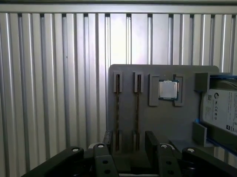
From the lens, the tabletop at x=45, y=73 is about 10.8 inches away.
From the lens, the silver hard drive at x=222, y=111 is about 8.6 inches away.
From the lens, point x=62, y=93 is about 10.9 inches away.
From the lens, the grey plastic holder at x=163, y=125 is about 11.0 inches away.
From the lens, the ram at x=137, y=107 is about 10.7 inches away.
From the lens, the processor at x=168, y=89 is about 10.5 inches away.
